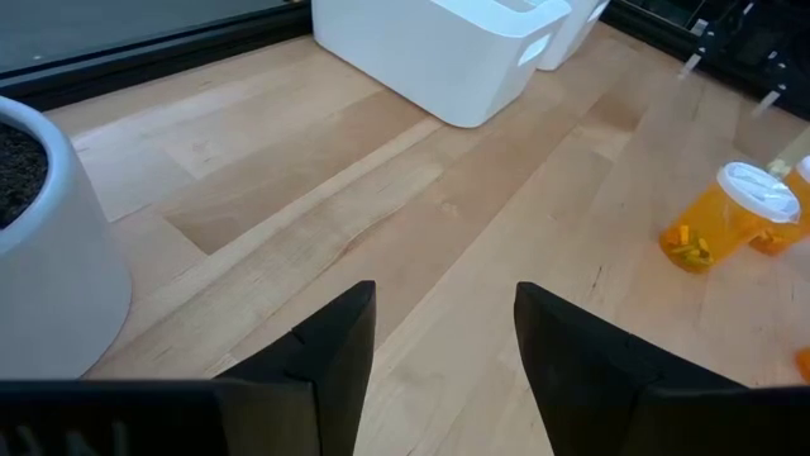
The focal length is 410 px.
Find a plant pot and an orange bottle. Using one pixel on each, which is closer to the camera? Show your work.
Plant pot: pixel (66, 284), depth ~ 12.9 cm
Orange bottle: pixel (747, 202), depth ~ 23.7 cm
Compare the depths: 12.9 < 23.7
Closer to the camera: plant pot
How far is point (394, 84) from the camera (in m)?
0.333
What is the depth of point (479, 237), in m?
0.252
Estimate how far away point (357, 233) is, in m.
0.231
